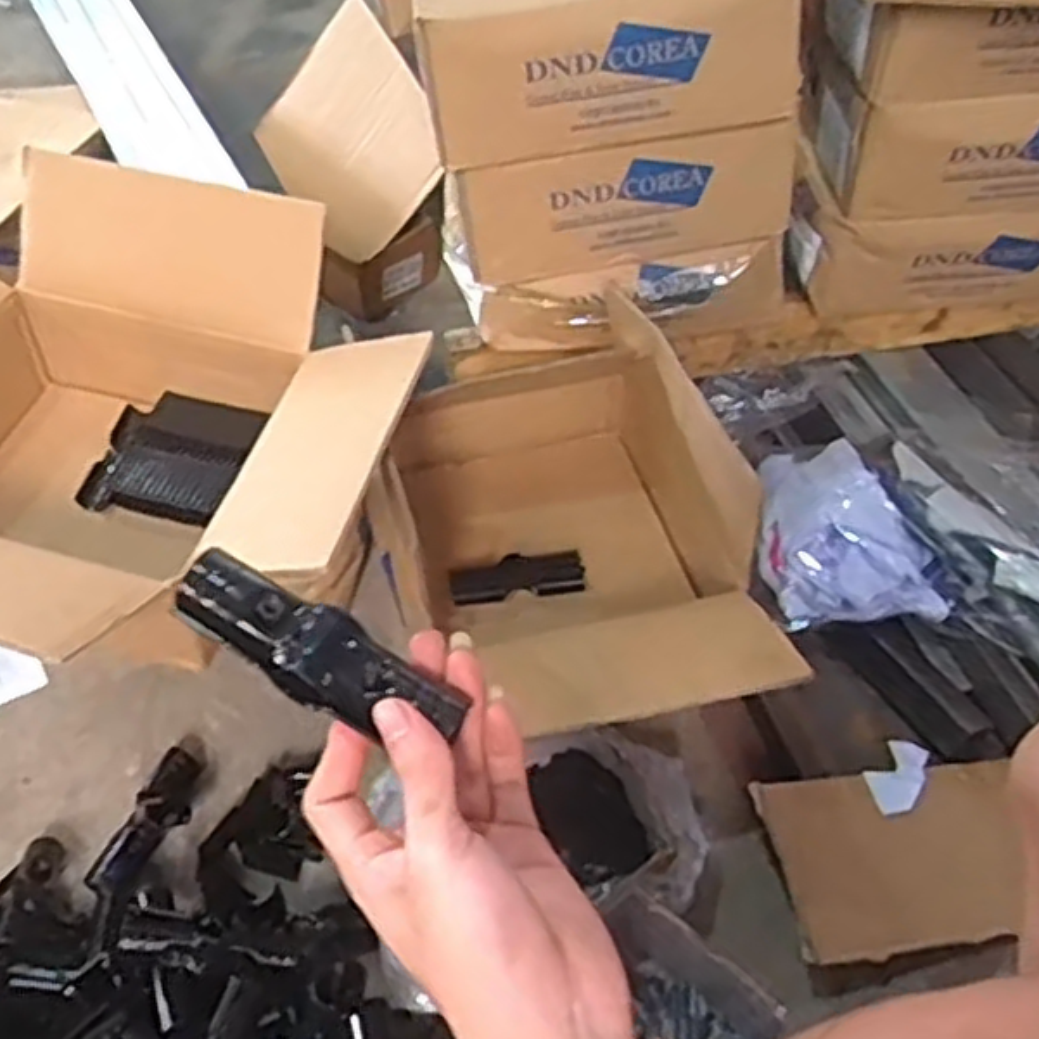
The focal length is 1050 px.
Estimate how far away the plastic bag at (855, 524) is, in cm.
102.8
